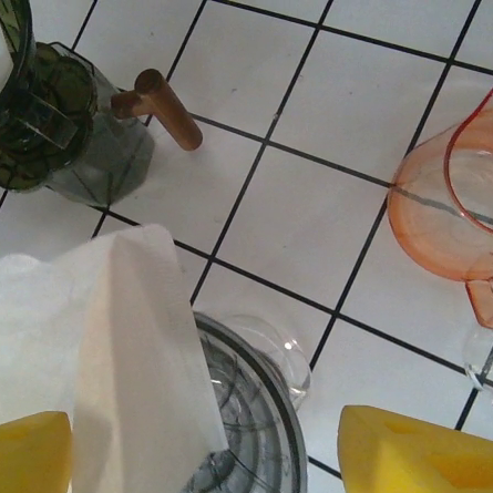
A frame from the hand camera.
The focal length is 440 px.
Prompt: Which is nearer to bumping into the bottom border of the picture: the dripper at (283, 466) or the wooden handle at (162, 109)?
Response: The dripper.

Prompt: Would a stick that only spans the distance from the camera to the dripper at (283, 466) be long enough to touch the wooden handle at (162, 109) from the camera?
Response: No.

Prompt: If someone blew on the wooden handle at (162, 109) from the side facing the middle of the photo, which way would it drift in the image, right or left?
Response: Left.

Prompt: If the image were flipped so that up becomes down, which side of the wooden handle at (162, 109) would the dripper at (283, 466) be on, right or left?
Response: Right.

